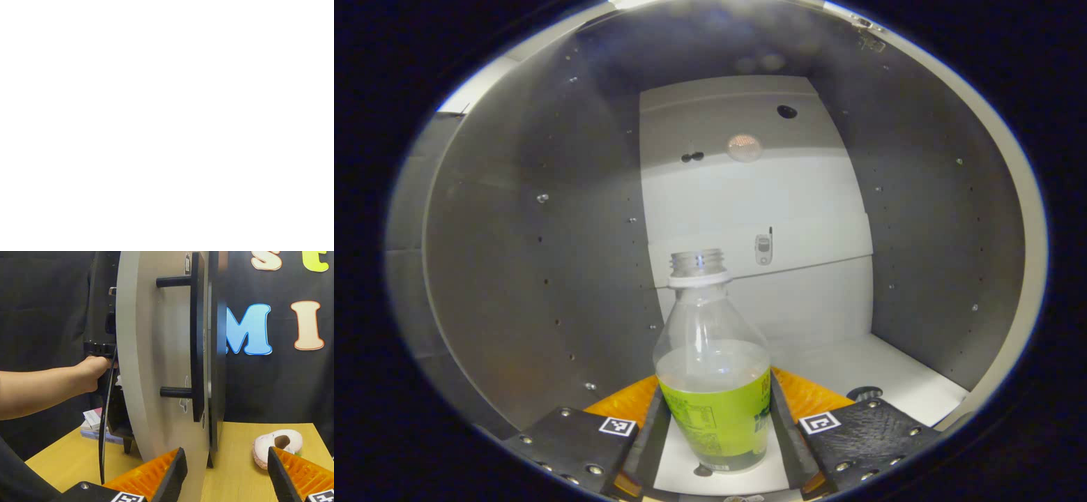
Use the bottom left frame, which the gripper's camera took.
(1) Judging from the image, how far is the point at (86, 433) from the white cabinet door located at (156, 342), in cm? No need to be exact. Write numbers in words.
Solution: eighty-two centimetres
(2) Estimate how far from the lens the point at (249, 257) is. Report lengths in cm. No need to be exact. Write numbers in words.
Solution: eighty-six centimetres
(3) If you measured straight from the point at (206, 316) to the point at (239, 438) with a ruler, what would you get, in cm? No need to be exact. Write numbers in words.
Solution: fifty-six centimetres
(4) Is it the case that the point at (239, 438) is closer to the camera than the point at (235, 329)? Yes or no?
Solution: yes
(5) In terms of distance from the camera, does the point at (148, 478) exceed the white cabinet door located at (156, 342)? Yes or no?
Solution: no
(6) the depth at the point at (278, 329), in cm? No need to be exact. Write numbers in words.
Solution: eighty-two centimetres
